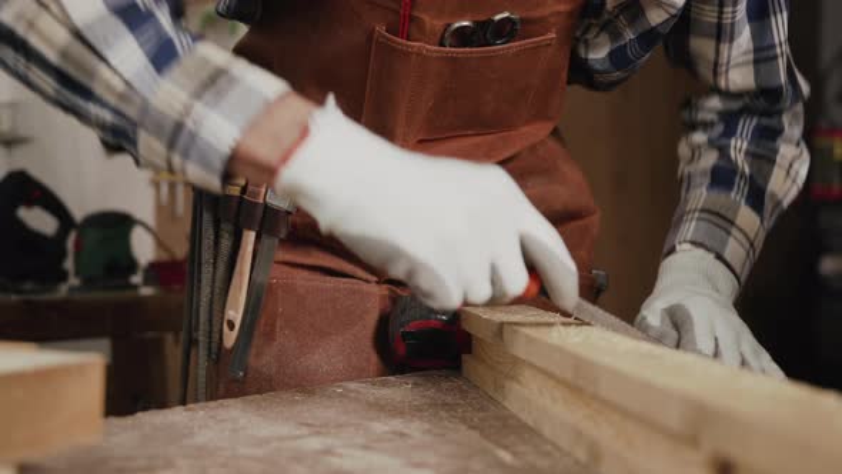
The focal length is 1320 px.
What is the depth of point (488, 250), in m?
0.886
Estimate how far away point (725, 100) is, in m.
1.296
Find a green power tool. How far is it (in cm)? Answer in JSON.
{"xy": [104, 251], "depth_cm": 211.2}
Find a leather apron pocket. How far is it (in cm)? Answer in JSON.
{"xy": [454, 89], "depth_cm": 110.0}
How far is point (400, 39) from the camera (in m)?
1.055
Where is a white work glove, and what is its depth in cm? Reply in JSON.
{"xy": [427, 216], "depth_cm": 86.7}
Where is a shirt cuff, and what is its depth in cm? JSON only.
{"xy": [203, 113], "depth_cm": 85.7}
